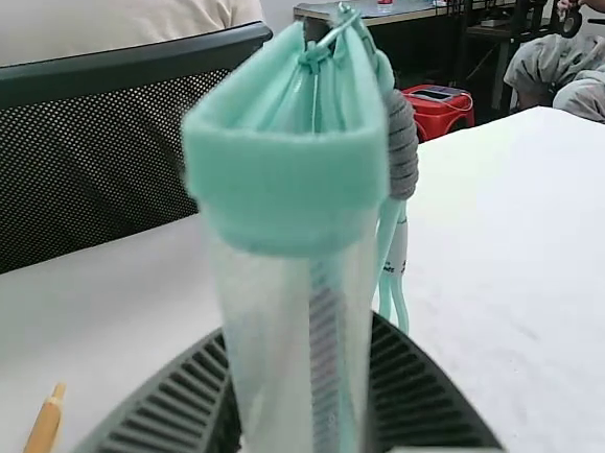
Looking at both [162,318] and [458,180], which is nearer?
[162,318]

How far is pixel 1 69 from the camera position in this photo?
0.326 metres

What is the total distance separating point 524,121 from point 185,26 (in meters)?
0.424

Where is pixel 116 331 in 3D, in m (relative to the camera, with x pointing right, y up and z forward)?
(-0.128, -0.072, 0.323)

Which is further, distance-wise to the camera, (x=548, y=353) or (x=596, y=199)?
(x=596, y=199)

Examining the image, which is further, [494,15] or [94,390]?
[494,15]

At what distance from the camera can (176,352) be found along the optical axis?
0.302 metres

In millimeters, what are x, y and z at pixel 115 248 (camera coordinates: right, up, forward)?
(-164, -20, 411)

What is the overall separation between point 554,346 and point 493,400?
61 mm

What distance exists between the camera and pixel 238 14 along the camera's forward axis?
1.751ft

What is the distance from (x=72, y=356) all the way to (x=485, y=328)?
26.8 cm

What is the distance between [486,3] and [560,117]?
1.563m

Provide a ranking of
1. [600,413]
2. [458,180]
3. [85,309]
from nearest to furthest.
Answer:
[600,413] < [85,309] < [458,180]

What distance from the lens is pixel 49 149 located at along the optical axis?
38.4 cm

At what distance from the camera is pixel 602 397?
0.260 meters

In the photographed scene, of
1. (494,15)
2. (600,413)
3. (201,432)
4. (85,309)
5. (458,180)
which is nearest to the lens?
(201,432)

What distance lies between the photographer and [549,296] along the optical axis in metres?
0.326

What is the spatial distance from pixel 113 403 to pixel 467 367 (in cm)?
20.8

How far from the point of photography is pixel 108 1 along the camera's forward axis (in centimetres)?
47.7

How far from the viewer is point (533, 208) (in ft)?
1.395

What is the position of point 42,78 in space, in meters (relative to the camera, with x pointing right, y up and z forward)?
(-0.188, 0.107, 0.338)

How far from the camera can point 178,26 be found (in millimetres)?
500

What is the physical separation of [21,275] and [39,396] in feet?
0.479
